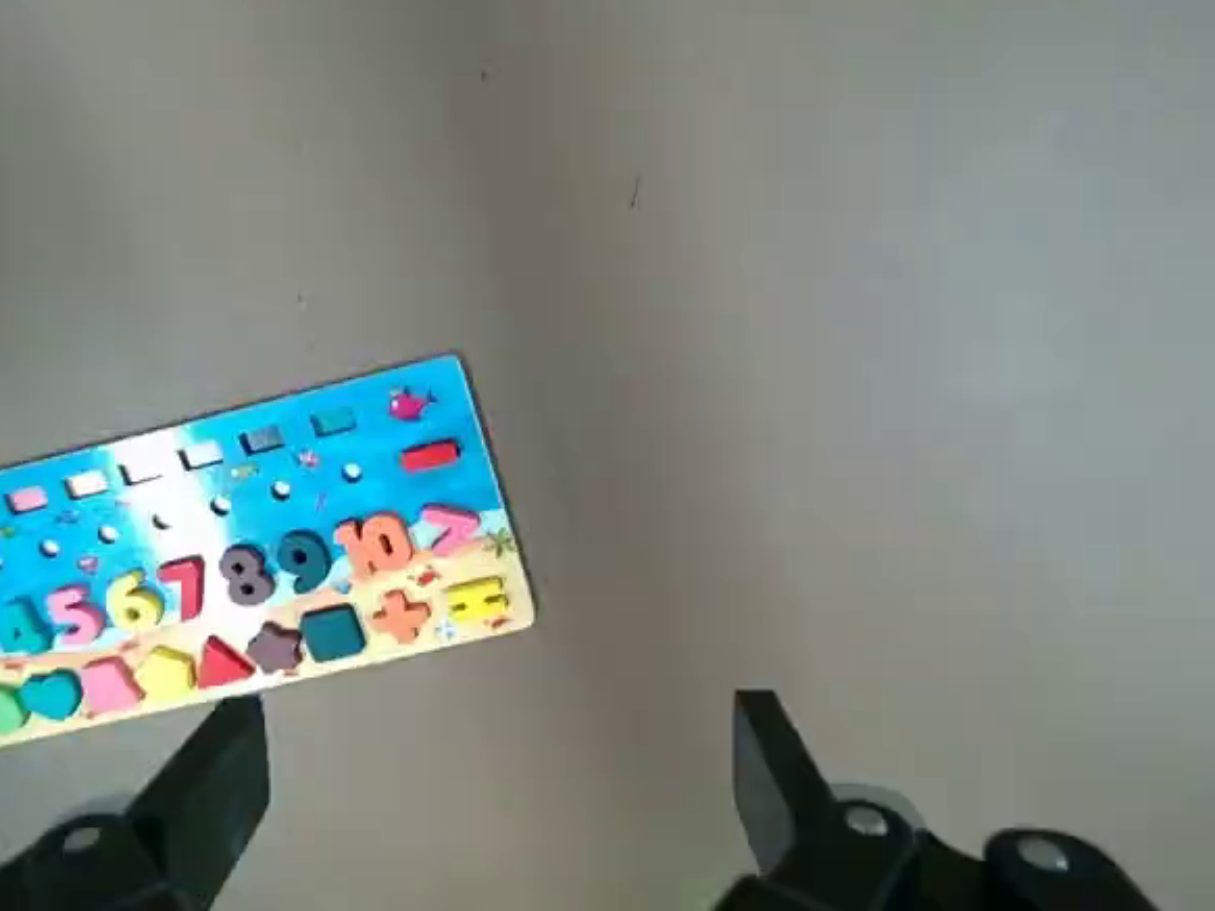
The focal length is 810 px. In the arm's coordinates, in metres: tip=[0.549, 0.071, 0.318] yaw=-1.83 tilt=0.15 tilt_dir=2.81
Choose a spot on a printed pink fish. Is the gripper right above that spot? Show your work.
Printed pink fish: at (407, 409)
Going straight down, the gripper lands at: (543, 362)
Error right in the image ≈ -0.079 m
Error up in the image ≈ -0.027 m
Image right, in the arm's axes = (cos(yaw), sin(yaw)) = (cos(-1.83), sin(-1.83)) = (-0.256, -0.967)
Image up, in the arm's axes = (-sin(yaw), cos(yaw)) = (0.967, -0.256)
Move = error right · image right + error up · image up = -0.079 · (-0.256, -0.967) + (-0.027) · (0.967, -0.256) = (-0.006, 0.083) m
New position = tip + move = (0.549, 0.071) + (-0.006, 0.083) = (0.543, 0.154) m
Length of the move = √((-0.006)² + 0.083²) = 0.083 m
Lined up (within 0.02 m)? 0.083 ≥ 0.02, so no
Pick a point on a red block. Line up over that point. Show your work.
Red block: at (438, 453)
Going straight down, the gripper lands at: (543, 362)
Error right in the image ≈ -0.061 m
Error up in the image ≈ -0.054 m
Image right, in the arm's axes = (cos(yaw), sin(yaw)) = (cos(-1.83), sin(-1.83)) = (-0.256, -0.967)
Image up, in the arm's axes = (-sin(yaw), cos(yaw)) = (0.967, -0.256)
Move = error right · image right + error up · image up = -0.061 · (-0.256, -0.967) + (-0.054) · (0.967, -0.256) = (-0.037, 0.073) m
New position = tip + move = (0.549, 0.071) + (-0.037, 0.073) = (0.512, 0.144) m
Length of the move = √((-0.037)² + 0.073²) = 0.082 m
Lined up to begin with (within 0.02 m)? 0.082 ≥ 0.02, so no
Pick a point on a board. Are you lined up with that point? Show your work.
Board: at (309, 534)
Going straight down, the gripper lands at: (543, 362)
Error right in the image ≈ -0.142 m
Error up in the image ≈ -0.104 m
Image right, in the arm's axes = (cos(yaw), sin(yaw)) = (cos(-1.83), sin(-1.83)) = (-0.256, -0.967)
Image up, in the arm's axes = (-sin(yaw), cos(yaw)) = (0.967, -0.256)
Move = error right · image right + error up · image up = -0.142 · (-0.256, -0.967) + (-0.104) · (0.967, -0.256) = (-0.064, 0.164) m
New position = tip + move = (0.549, 0.071) + (-0.064, 0.164) = (0.485, 0.235) m
Length of the move = √((-0.064)² + 0.164²) = 0.176 m
Lined up (within 0.02 m)? 0.176 ≥ 0.02, so no
